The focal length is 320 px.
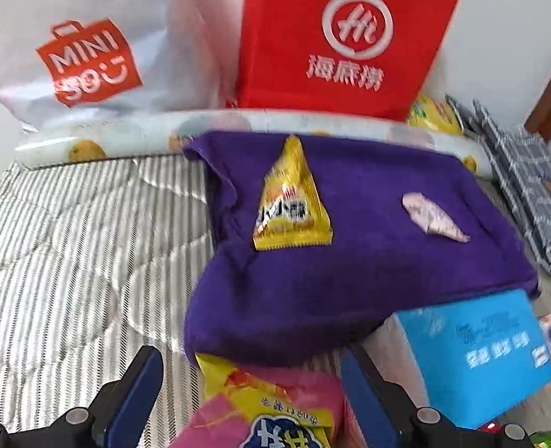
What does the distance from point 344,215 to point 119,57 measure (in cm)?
26.4

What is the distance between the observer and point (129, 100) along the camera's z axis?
28.6cm

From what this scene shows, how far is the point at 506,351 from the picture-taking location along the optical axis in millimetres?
167

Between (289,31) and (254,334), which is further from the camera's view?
(289,31)

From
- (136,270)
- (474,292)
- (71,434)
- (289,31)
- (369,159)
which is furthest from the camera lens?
(369,159)

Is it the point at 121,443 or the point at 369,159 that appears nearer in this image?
the point at 121,443

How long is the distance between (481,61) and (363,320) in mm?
570

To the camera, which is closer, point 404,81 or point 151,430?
point 151,430

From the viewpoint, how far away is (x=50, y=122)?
27.1cm

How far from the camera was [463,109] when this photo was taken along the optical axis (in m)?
0.480

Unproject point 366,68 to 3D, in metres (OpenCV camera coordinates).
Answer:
(0.112, -0.191, 0.349)

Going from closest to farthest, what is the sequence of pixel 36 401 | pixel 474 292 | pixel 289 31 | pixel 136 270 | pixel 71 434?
pixel 71 434, pixel 36 401, pixel 136 270, pixel 474 292, pixel 289 31

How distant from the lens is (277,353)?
187 mm

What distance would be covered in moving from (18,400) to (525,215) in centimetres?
59.7

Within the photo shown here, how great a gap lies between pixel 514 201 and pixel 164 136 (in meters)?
0.475

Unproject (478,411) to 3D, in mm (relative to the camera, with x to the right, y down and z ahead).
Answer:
(124, 104, 138)

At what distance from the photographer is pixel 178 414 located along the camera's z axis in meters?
0.164

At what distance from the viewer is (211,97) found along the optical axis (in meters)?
0.351

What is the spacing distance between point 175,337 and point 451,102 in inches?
22.78

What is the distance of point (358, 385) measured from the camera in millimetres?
89

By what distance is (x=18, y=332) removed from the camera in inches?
6.73

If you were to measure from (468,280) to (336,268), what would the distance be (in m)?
0.145

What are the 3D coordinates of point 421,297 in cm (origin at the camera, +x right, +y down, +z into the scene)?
(12.7, 5.9, 25.2)
